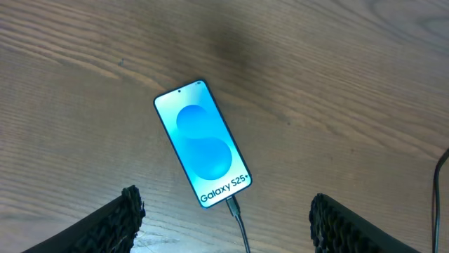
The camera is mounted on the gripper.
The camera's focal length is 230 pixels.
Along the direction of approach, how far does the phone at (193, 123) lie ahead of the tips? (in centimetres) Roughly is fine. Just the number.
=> 20
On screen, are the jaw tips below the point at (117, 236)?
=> no
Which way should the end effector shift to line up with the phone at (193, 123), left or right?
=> left
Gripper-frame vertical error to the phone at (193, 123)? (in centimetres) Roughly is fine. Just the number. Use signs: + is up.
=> -6
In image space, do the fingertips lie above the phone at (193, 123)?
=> no
